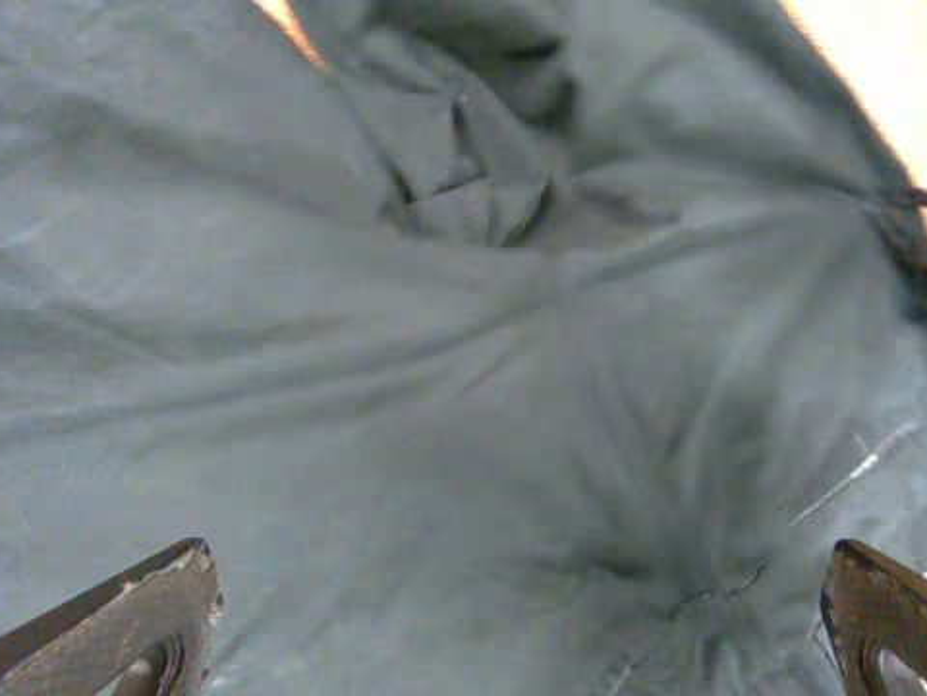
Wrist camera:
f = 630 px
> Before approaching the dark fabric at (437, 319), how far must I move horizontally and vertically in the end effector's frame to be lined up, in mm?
Go 40 millimetres to the left and 39 millimetres down.
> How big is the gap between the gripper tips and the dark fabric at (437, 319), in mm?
Estimated at 196 millimetres.
